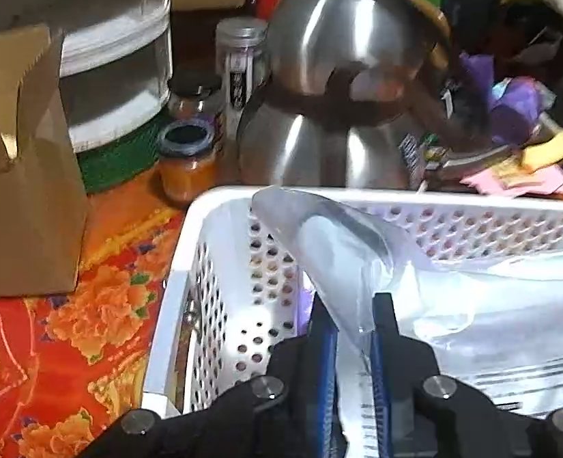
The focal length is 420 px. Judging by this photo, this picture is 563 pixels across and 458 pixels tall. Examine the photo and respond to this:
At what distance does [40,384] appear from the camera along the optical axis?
284 mm

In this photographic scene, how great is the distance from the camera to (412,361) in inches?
3.55

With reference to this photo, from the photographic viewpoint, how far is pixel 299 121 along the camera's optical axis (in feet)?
0.976

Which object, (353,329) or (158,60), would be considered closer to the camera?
(353,329)

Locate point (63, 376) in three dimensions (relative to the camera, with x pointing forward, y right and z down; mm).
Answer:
(291, -179, 119)

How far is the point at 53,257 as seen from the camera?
311mm

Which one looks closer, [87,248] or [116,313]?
[116,313]

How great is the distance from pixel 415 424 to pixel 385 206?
0.205 meters

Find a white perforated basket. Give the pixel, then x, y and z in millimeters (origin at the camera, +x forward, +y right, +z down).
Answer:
(224, 256), at (279, -38, 19)

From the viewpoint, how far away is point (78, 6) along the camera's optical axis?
1.026 ft

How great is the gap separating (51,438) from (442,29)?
0.413 m

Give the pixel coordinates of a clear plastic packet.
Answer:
[497,304]

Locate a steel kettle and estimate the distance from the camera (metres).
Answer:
[340,72], 0.260 metres

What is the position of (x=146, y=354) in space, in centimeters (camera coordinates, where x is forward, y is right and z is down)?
(31.3, -11.0, 10.0)

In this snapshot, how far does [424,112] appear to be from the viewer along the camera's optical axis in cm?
26.0

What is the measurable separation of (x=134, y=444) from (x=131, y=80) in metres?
0.410

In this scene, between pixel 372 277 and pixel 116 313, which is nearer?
pixel 372 277

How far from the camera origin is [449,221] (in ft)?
0.896

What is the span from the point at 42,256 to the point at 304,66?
0.834 ft

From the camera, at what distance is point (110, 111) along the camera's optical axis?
413mm
